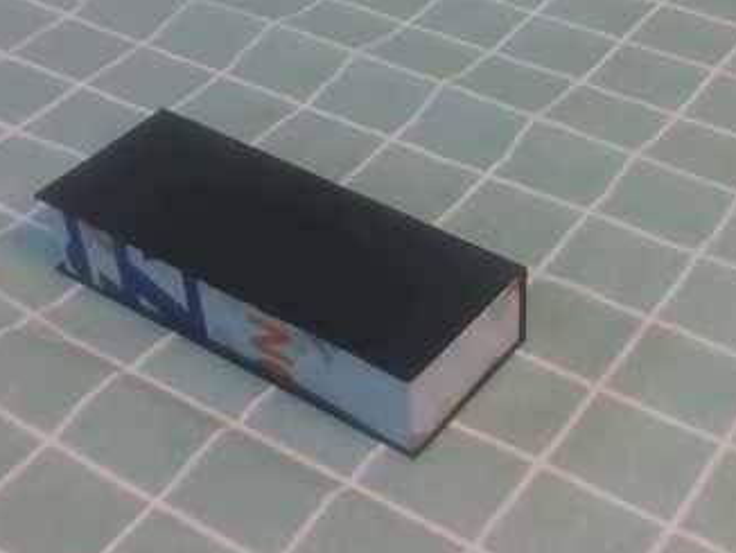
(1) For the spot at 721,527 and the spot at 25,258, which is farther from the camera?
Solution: The spot at 25,258
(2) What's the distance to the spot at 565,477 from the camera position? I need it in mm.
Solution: 446 mm
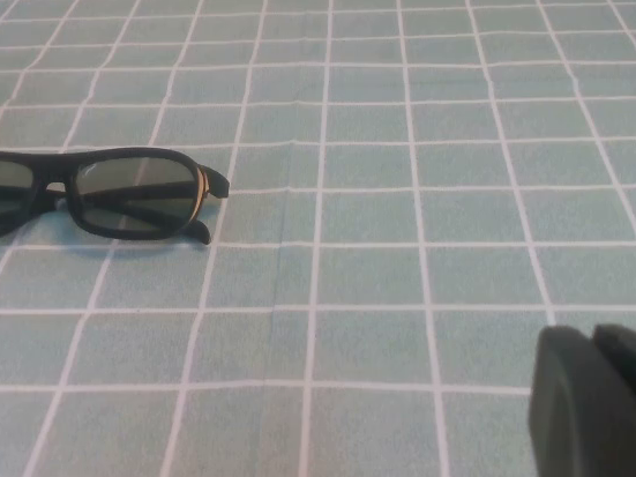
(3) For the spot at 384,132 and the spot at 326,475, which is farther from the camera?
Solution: The spot at 384,132
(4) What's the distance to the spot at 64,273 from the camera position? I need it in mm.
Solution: 319 mm
